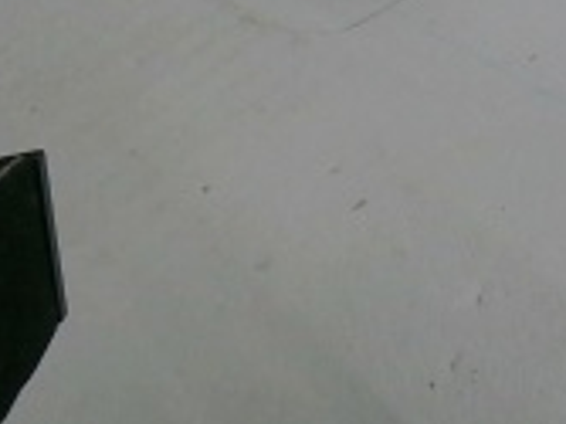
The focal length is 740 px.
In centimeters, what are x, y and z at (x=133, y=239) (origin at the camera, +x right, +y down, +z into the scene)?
(-4.0, 0.7, 20.3)

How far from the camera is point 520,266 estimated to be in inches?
7.49

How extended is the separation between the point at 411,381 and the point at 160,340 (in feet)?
0.199

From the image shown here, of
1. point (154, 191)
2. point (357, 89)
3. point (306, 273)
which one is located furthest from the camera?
point (357, 89)

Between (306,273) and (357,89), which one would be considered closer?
(306,273)

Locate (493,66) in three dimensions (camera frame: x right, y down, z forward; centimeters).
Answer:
(7.0, -4.9, 23.9)

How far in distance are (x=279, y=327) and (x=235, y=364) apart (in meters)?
0.014

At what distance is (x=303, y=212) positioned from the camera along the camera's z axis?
0.206 m

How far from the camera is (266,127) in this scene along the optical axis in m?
0.228

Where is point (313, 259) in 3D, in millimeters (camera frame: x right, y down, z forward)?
(8, 12, 195)

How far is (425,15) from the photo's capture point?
0.259 metres

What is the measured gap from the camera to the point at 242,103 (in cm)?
23.5

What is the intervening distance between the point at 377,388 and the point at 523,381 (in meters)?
0.034

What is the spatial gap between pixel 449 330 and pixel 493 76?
97 mm

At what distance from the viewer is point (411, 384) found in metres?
0.172

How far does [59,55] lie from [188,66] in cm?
4.6

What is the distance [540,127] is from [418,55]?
0.049 meters

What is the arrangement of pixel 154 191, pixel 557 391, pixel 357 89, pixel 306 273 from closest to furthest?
pixel 557 391, pixel 306 273, pixel 154 191, pixel 357 89

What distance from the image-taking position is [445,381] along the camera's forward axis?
172mm

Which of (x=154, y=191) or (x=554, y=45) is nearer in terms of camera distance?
(x=154, y=191)

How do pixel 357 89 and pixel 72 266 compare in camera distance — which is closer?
pixel 72 266

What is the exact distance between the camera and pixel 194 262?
0.197 meters

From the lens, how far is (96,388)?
0.177m
